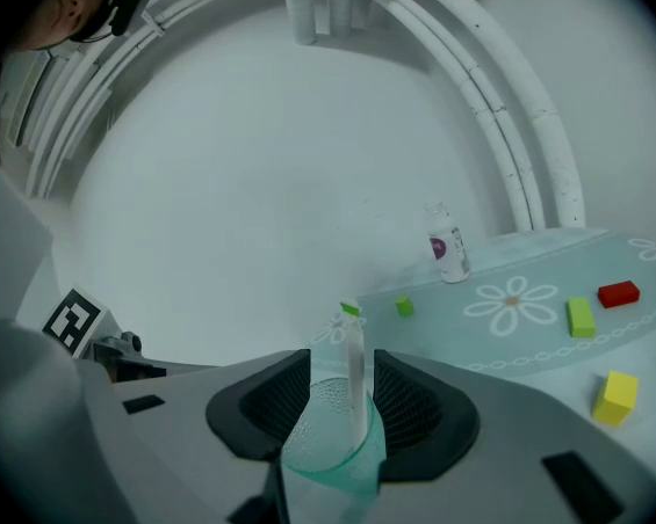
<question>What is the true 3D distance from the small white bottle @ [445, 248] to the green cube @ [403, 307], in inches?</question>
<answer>Approximately 6.1 in.</answer>
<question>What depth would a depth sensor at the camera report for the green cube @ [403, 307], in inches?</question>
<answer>Approximately 13.0 in.</answer>
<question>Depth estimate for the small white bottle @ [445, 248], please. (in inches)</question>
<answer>Approximately 12.8 in.</answer>
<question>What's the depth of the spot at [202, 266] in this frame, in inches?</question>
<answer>Approximately 29.7 in.</answer>
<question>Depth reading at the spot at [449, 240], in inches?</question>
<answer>Approximately 12.4 in.</answer>
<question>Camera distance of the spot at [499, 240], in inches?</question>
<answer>Approximately 15.2 in.</answer>
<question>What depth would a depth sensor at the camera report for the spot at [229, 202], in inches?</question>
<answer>Approximately 27.9 in.</answer>
